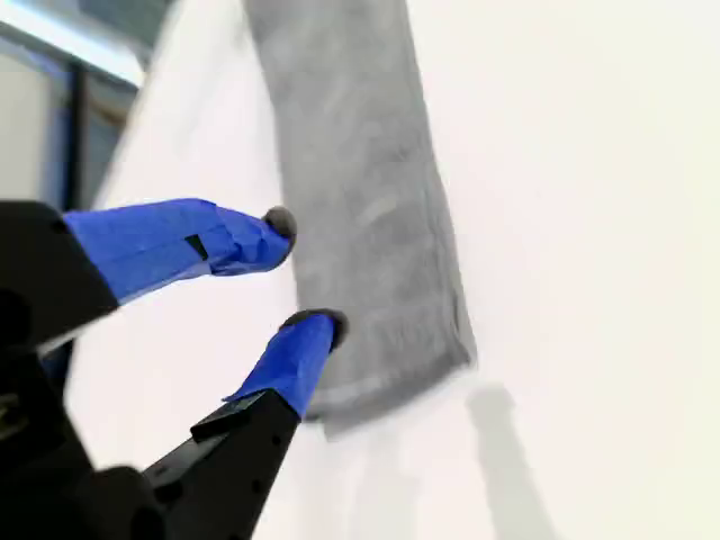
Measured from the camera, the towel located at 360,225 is 28.4 cm away.
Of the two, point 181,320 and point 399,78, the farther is point 181,320.
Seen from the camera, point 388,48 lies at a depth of 29.9 cm.
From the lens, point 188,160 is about 53.9 cm away.
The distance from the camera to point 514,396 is 19.4 cm.
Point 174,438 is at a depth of 39.4 cm.
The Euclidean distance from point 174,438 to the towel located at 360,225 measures 23.9 cm.
